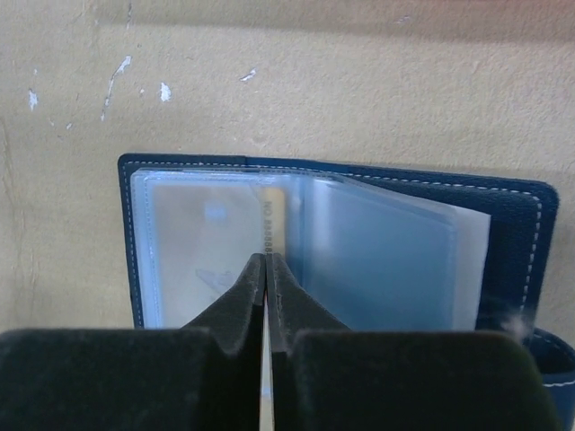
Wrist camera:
real distance the surface at (556, 190) to the yellowish credit card at (278, 220) (millimeters):
91
est. distance the surface at (194, 224) to the surface at (574, 73) (millimeters):
136
spatial distance the surface at (168, 246) to the surface at (135, 110) (millimeters):
59
nearest pick (the surface at (574, 73), the surface at (168, 246)):
surface at (574, 73)
depth reading for the surface at (296, 23) (millimeters):
135
the yellowish credit card at (278, 220) camera range (millimeters):
147
distance camera to the surface at (556, 190) (millimeters):
126
the surface at (194, 224) depth (from camera) (millimeters):
158
